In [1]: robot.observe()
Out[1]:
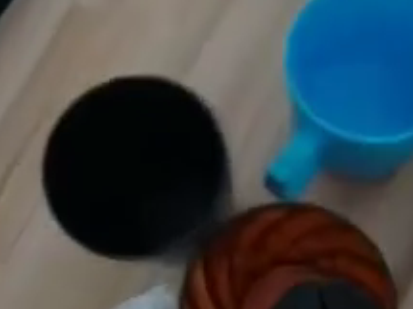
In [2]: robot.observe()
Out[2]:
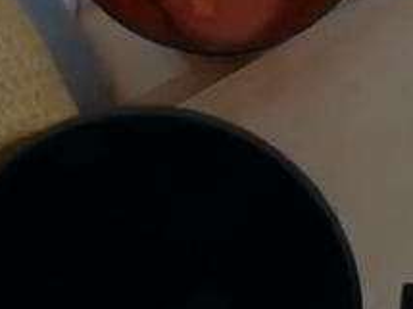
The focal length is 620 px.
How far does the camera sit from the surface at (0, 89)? 135 mm
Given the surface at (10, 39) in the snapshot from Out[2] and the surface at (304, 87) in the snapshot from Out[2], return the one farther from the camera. the surface at (304, 87) in the snapshot from Out[2]
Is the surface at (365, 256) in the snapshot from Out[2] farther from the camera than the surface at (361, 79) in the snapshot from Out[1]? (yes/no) no
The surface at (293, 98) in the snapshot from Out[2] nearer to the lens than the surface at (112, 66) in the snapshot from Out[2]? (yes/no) yes
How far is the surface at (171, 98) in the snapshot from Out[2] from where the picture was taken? 284 mm
